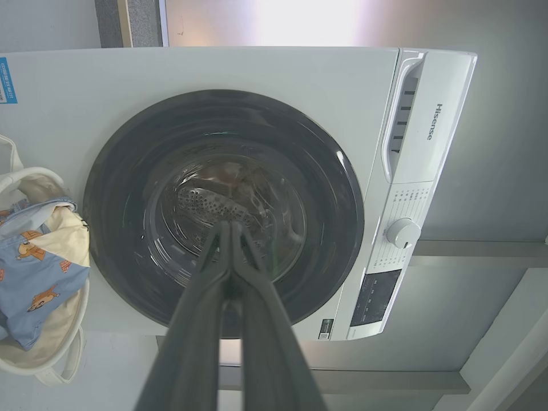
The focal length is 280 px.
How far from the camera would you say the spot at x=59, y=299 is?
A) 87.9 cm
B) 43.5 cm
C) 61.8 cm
B
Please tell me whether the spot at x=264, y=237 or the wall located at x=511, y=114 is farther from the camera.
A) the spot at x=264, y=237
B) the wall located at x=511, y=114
B
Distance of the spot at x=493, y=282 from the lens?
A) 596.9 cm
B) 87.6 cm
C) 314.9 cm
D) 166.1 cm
D
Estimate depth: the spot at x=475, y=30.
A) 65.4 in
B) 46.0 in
B
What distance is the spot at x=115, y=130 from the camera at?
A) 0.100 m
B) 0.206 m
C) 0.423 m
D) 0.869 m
C
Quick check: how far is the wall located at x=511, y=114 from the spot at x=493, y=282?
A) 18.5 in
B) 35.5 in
B
